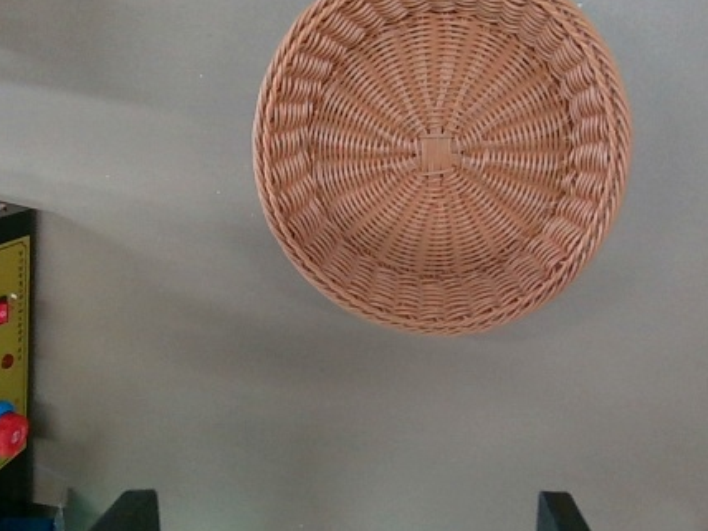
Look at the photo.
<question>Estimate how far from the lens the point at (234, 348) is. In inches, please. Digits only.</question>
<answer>24.8</answer>
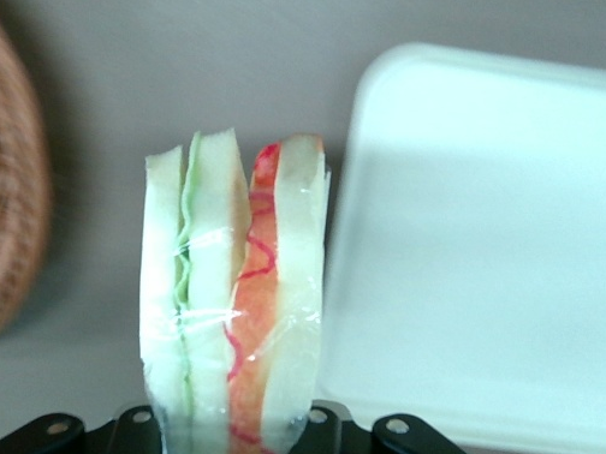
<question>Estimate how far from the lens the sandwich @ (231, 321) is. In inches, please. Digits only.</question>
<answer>4.4</answer>
